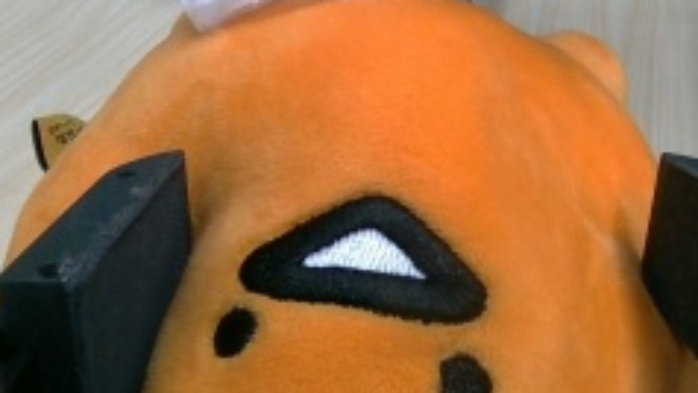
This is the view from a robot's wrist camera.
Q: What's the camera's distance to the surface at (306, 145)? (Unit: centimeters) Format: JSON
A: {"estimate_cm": 8.2}
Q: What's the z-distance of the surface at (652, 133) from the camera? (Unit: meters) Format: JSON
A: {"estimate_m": 0.258}
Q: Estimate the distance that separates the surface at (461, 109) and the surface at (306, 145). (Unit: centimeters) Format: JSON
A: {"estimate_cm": 2.2}
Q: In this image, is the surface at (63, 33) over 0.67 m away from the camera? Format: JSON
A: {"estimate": false}
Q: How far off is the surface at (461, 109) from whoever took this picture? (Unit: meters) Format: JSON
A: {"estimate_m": 0.085}
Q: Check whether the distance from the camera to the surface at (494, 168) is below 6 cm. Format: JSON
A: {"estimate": false}
